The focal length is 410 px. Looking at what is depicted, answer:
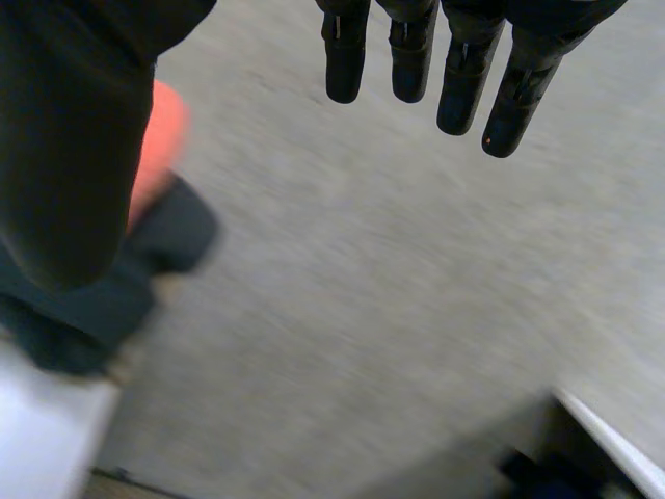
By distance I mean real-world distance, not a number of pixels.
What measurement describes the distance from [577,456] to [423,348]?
0.620 m

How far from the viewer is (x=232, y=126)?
627 mm

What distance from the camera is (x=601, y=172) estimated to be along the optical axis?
0.771m

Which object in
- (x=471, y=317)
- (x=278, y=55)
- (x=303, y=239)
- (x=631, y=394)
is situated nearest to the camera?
(x=278, y=55)

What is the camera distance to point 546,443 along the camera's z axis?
44.09 inches

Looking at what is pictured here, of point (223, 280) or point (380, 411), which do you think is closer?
point (223, 280)

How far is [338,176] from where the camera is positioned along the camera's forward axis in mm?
690

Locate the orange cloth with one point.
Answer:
[164,140]

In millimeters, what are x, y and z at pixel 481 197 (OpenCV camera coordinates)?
(281, -91, 752)

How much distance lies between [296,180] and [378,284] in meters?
0.264

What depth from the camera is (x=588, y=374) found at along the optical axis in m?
1.022

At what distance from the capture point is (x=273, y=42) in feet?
1.925

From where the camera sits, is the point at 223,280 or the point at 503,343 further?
the point at 503,343

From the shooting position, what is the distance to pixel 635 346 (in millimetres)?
1004

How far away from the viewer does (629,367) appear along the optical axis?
1.036 meters

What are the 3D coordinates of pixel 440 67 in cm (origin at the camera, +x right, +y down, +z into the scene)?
(17.4, -28.1, 63.8)

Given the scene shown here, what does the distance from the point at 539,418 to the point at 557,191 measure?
0.640 m

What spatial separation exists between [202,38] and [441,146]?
0.408m
